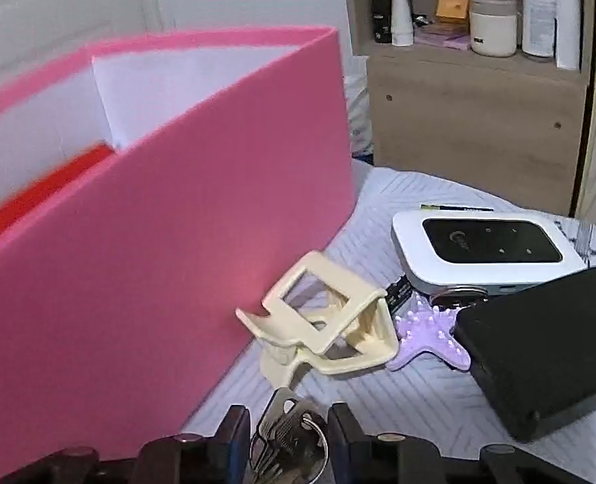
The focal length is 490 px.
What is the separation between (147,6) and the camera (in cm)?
151.0

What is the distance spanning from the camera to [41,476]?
0.073m

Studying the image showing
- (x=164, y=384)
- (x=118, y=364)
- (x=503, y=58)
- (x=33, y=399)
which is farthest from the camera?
(x=503, y=58)

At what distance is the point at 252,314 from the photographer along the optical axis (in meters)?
0.208

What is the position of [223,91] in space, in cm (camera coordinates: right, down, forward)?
(-2.6, -5.4, 17.2)

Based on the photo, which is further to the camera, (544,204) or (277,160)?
(544,204)

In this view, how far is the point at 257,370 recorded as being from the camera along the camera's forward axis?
0.698ft

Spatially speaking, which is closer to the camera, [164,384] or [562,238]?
[164,384]

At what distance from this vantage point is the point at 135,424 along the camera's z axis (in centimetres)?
16.9

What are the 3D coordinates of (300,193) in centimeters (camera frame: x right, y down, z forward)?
(0.1, -2.3, 23.4)

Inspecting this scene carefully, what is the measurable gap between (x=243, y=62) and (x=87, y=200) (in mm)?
170

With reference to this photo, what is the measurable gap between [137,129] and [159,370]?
0.234 meters

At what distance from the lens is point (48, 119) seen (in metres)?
0.314

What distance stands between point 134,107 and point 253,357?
21.8 cm

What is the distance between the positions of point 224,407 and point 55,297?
9.5 cm

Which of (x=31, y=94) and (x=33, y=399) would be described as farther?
(x=31, y=94)

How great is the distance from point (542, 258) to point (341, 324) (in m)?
0.117

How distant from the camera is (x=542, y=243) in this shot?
241 millimetres

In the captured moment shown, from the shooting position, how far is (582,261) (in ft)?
0.754

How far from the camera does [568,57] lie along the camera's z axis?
2.668ft

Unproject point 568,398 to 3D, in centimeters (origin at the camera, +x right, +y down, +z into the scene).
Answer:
(10.2, 5.6, 16.3)

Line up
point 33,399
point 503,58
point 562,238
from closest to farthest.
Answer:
point 33,399 → point 562,238 → point 503,58

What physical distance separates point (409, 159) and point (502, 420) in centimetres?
95.0
